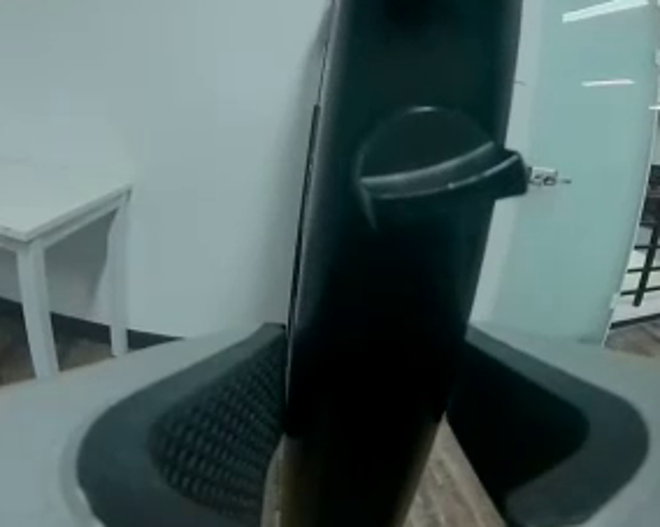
Can you tell how far the point at [247, 89] is from the camera, in meters? Just the number.
Answer:
1.18
How far back from the lens is the point at [259, 286], in meters? Just the number.
Answer:
1.50
What's the distance from my viewpoint to the point at [600, 200], in meters? Just the number.
Answer:
1.45
Estimate the depth separation of the point at [217, 293] relative to the point at [163, 142]. [meters] Just the number.
Answer:
0.26
how far away is the point at [198, 272] from the camera in this shot
[meters] Just the number.
Answer:
1.46
Depth estimate for the point at [231, 219], please. [meters] Just the number.
Answer:
1.38
How far apart, point to point, are the point at [163, 142] and the point at [198, 272], in meters? Just the number.
Answer:
0.54
I need the actual distance from the point at [231, 219] to the point at [217, 293], not the on-screen one. [meters] Just the number.
Answer:
0.33
